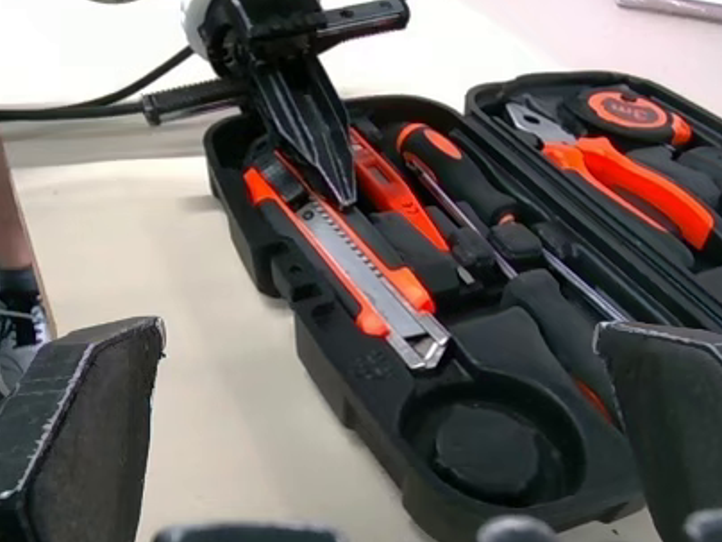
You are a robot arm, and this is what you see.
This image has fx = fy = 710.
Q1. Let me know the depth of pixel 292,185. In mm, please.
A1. Looks like 314 millimetres.

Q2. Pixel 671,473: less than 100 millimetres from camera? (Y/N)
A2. Y

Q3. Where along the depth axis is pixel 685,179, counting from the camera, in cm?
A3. Close to 36.1 centimetres.

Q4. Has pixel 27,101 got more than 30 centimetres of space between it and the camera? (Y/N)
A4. Y

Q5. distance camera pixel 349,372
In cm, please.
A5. It's roughly 23.4 centimetres from the lens.

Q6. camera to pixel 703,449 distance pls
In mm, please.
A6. The camera is 76 millimetres from pixel 703,449.

